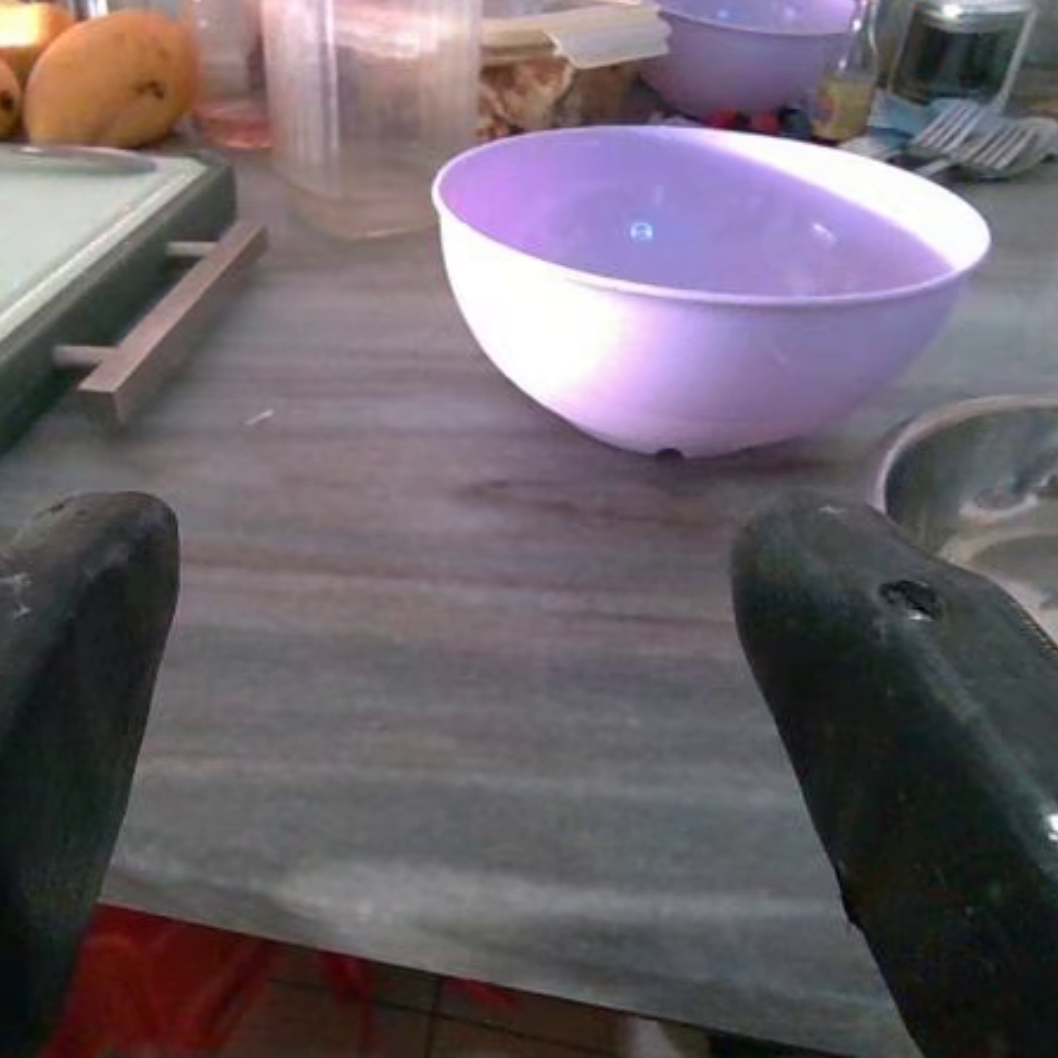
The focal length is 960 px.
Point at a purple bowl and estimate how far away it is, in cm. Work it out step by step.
Location: (627, 333)
Edge pixels: (449, 277), (953, 306)
Size in the image = sqrt((953 - 449)^2 + (306 - 277)^2) = 505 px
Physical size ≈ 11.5 cm
Depth = focal length * physical size / size in the image = 960 * 11.5 / 505 = 21.9 cm
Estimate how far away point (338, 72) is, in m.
0.357
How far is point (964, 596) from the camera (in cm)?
7.3
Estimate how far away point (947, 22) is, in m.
0.534
